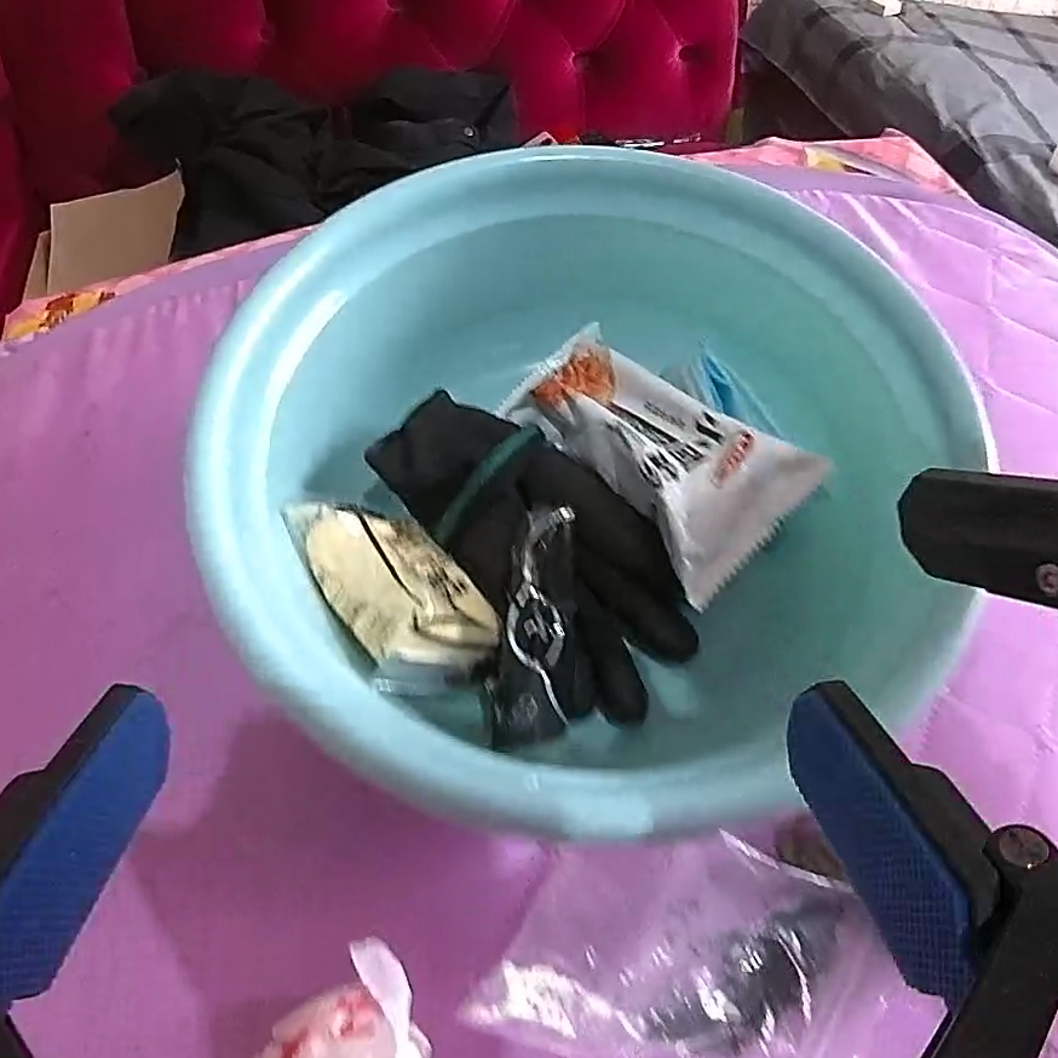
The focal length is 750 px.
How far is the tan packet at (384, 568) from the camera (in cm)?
26.4
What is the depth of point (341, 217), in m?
0.281
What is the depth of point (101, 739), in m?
0.090
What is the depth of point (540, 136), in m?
1.036
